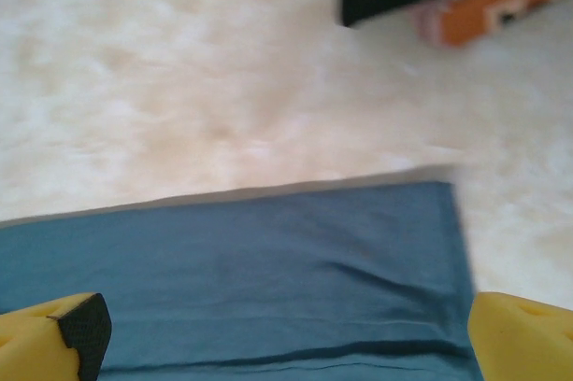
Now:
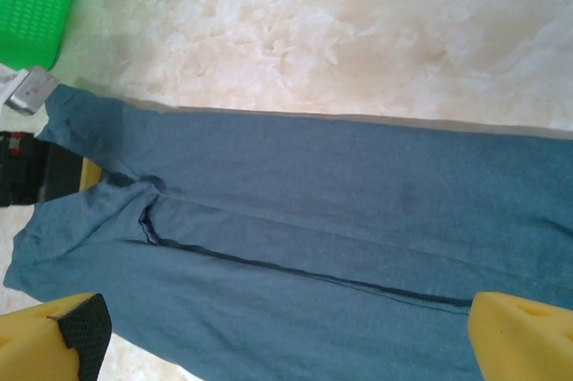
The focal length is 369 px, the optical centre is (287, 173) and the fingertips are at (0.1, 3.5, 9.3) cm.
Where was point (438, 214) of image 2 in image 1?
[250, 278]
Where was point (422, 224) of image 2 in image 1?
[239, 291]
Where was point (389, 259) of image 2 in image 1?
[220, 332]
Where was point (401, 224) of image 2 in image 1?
[222, 296]
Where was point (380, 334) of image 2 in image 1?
out of view
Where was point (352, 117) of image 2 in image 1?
[164, 201]
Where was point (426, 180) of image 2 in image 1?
[235, 249]
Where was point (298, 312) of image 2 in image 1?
out of view
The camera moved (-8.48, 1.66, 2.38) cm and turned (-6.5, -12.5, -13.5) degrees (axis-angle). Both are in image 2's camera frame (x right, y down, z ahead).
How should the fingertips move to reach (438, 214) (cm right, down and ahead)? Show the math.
In image 1: (250, 278)
Lens distortion: small
Without the rotation = (250, 278) rotated by (6.5, 12.5, 13.5) degrees = (312, 232)
Parallax in x = 312 − 438 = -126 px
Pixels from centre = 312 − 287 = 25 px
Depth = (focal length × move right − pixels from centre × move ahead) / parallax = (369 × (-8.48) − 25 × 2.38) / (-126) = (-3129.12 − 59.5) / (-126) = -3188.62 / (-126) = 25.3 cm
Right of the camera ≈ 10.5 cm
Down from the camera ≈ 2.9 cm
Offset = (right, down, depth) − fingertips = (10.5, 2.9, 25.3) − (0.1, 3.5, 9.3) = (10.4, -0.6, 16.0) cm
Would the fingertips close on that exact spot? no
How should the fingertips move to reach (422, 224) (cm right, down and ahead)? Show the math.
In image 1: (239, 291)
Lens distortion: small
Without the rotation = (239, 291) rotated by (6.5, 12.5, 13.5) degrees = (299, 241)
Parallax in x = 299 − 422 = -123 px
Pixels from centre = 299 − 287 = 12 px
Depth = (focal length × move right − pixels from centre × move ahead) / parallax = (369 × (-8.48) − 12 × 2.38) / (-123) = (-3129.12 − 28.56) / (-123) = -3157.68 / (-123) = 25.7 cm
Right of the camera = (x − centre x) × depth / focal length = (422 − 287) × 25.7 / 369 = 9.4 cm
Down from the camera = (y − centre y) × depth / focal length = (224 − 173) × 25.7 / 369 = 3.6 cm
Offset = (right, down, depth) − fingertips = (9.4, 3.6, 25.7) − (0.1, 3.5, 9.3) = (9.3, 0.1, 16.4) cm
Would the fingertips close on that exact spot? no
